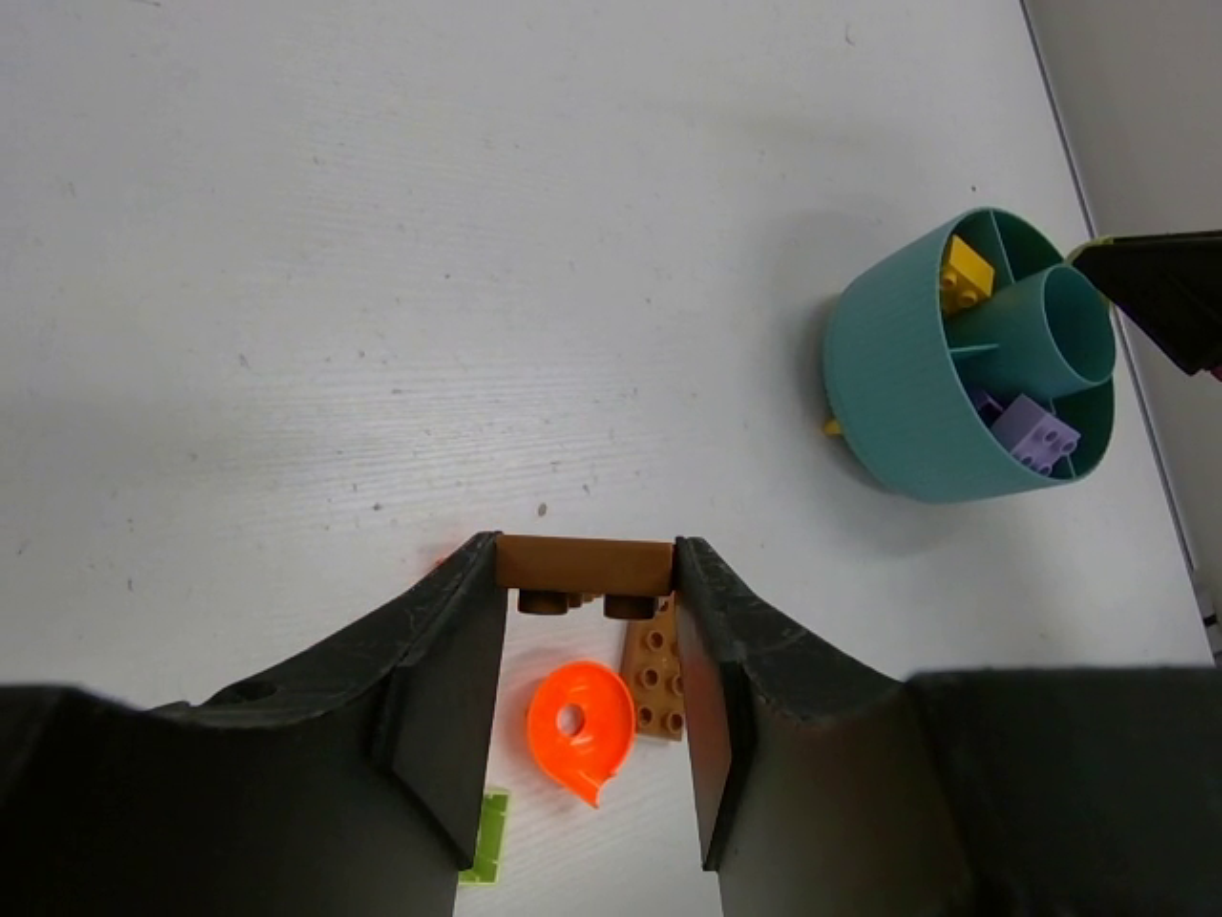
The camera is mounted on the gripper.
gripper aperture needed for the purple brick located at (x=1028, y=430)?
About 33 millimetres.

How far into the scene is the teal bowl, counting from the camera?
About 362 millimetres.

